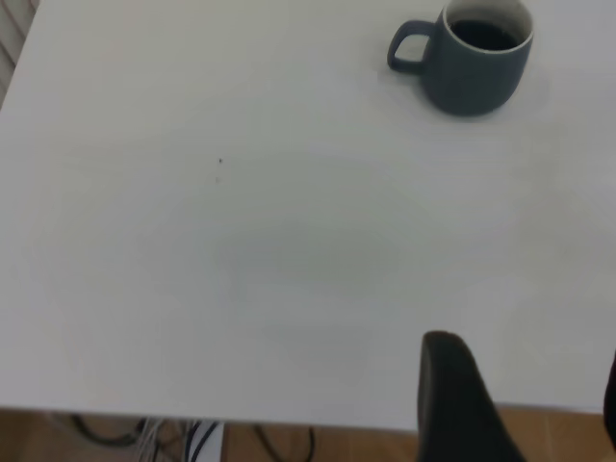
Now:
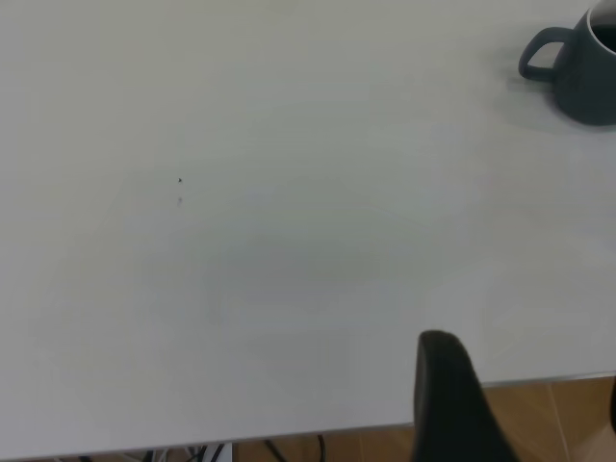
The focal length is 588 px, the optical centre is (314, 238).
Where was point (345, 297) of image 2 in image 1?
[370, 297]
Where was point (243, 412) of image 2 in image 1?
[255, 394]
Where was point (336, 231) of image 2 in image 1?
[370, 230]
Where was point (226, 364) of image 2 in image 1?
[244, 345]
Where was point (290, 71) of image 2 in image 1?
[345, 65]
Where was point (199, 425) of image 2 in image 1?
[210, 401]
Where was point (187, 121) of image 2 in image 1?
[236, 101]
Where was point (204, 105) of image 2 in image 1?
[255, 87]
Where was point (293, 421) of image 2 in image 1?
[303, 410]
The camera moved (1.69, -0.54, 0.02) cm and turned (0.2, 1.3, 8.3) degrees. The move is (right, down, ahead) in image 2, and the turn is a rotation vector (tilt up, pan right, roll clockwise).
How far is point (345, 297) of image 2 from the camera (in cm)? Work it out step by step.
Match in image 1: (370, 297)
Lens distortion: small
With the camera's turn undone = (370, 297) rotated by (-0.2, -1.3, -8.3) degrees = (365, 291)
Parallax in x = 365 - 345 = 20 px
Pixels from centre = 365 - 314 = 51 px
Depth = (focal length × move right - pixels from centre × move ahead) / parallax = (588 × 1.69 - 51 × 0.02) / 20 = (993.72 - 1.02) / 20 = 992.7 / 20 = 49.6 cm
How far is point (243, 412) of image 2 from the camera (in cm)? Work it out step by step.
Match in image 1: (255, 394)
Lens distortion: small
With the camera's turn undone = (255, 394) rotated by (-0.2, -1.3, -8.3) degrees = (265, 404)
Parallax in x = 265 - 243 = 22 px
Pixels from centre = 265 - 314 = -49 px
Depth = (focal length × move right - pixels from centre × move ahead) / parallax = (588 × 1.69 - (-49) × 0.02) / 22 = (993.72 - (-0.98)) / 22 = 994.7 / 22 = 45.2 cm
